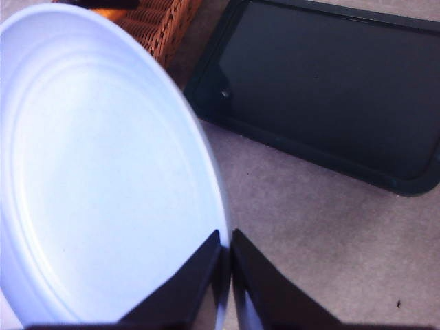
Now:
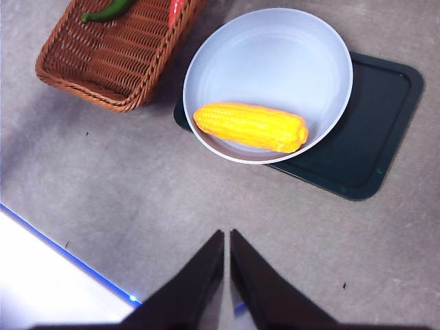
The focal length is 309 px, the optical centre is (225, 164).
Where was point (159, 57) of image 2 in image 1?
[163, 31]
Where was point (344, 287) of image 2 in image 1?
[398, 305]
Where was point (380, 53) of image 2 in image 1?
[430, 16]
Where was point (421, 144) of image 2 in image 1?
out of view
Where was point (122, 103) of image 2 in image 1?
hidden
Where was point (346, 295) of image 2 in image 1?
[402, 316]
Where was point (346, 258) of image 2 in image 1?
[399, 268]
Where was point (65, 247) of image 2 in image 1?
hidden
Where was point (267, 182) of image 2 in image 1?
[295, 176]
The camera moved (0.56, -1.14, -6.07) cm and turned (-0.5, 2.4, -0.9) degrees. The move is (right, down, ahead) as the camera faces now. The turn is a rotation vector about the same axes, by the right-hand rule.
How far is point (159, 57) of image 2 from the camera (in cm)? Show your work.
Match in image 1: (163, 31)
Lens distortion: small
Without the rotation = (163, 31) rotated by (0.5, -2.4, 0.9) degrees = (151, 25)
Disparity in y = 25 − 57 = -32 px
Pixels from centre = 25 − 164 = -139 px
Depth = (focal length × move down − pixels from centre × move ahead) / disparity = (309 × (-1.14) − (-139) × (-6.07)) / (-32) = (-352.26 − 843.73) / (-32) = -1195.99 / (-32) = 37.4 cm
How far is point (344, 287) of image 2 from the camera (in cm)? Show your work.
Match in image 1: (398, 305)
Lens distortion: small
Without the rotation = (398, 305) rotated by (0.5, -2.4, 0.9) degrees = (379, 301)
Disparity in x = 379 − 344 = 35 px
Pixels from centre = 379 − 225 = 154 px
Depth = (focal length × move right − pixels from centre × move ahead) / disparity = (309 × 0.56 − 154 × (-6.07)) / 35 = (173.04 − (-934.78)) / 35 = 1107.82 / 35 = 31.7 cm
